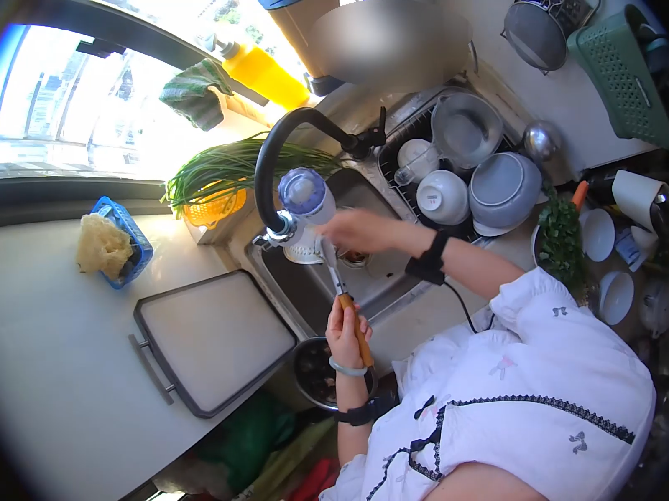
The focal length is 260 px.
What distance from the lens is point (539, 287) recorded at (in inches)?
9.74

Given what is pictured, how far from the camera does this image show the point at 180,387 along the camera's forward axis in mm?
354

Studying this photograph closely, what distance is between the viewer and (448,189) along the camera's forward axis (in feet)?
1.628

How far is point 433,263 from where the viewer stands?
16.27 inches

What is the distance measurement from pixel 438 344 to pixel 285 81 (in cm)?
58.7

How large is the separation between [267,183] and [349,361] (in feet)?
1.011

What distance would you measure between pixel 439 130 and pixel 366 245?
34.3 centimetres

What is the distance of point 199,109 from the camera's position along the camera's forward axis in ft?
1.092

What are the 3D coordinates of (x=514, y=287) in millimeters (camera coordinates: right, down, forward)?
(239, 50, 278)

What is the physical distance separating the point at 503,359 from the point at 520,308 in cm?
7.1

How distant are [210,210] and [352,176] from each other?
1.440 feet

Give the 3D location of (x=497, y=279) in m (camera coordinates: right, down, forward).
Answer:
(0.237, 0.043, 0.318)

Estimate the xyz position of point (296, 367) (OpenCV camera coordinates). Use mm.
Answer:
(-97, 301, 606)

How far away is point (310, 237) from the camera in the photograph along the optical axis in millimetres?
492

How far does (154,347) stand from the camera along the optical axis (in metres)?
0.363

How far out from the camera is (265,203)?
310 mm

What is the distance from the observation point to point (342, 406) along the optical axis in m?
0.388
